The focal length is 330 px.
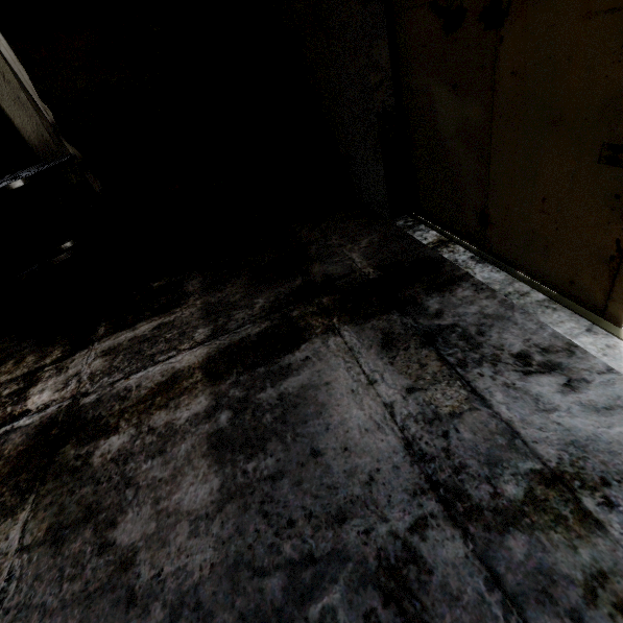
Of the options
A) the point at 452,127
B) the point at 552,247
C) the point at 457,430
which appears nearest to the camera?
the point at 457,430

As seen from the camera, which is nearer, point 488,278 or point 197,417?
point 197,417

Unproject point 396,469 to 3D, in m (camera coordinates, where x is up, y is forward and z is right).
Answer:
(-0.96, 2.03, 0.52)

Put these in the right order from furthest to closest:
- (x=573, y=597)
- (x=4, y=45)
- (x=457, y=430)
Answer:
(x=4, y=45) → (x=457, y=430) → (x=573, y=597)

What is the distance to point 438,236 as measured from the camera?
12.7 feet

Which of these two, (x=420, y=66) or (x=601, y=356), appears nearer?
(x=601, y=356)

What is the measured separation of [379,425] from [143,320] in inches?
131

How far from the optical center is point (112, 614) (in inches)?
73.3

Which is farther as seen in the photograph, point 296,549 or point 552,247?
point 552,247

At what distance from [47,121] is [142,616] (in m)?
6.69

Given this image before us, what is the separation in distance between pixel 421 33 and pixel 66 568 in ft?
16.1

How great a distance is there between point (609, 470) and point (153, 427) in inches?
122

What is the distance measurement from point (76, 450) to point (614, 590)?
3604 millimetres

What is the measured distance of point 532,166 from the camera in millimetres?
2446

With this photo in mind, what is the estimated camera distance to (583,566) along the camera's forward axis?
149 cm

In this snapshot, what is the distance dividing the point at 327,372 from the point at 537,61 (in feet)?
8.37

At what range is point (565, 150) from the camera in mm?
2172

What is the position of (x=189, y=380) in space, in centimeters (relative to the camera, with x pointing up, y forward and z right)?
(-65, 316, -115)

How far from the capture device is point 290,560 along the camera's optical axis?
5.97 feet

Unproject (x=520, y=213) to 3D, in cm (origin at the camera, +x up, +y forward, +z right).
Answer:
(80, 273, 172)

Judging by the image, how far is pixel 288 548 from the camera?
1867 mm

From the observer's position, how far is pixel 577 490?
1.70 metres

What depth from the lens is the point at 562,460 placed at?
5.98 ft
